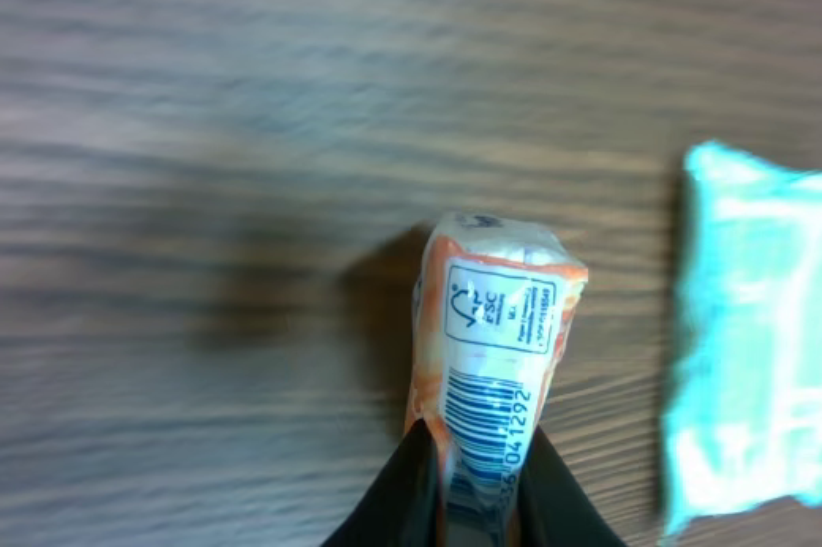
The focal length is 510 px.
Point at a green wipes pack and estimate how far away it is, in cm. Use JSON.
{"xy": [791, 231], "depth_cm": 16.3}
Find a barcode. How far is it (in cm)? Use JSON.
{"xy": [489, 419], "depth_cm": 7.6}
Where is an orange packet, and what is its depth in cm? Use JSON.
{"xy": [503, 280], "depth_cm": 7.4}
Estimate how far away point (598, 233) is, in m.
0.16
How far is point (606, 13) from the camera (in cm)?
15.8
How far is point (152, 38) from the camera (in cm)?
11.3
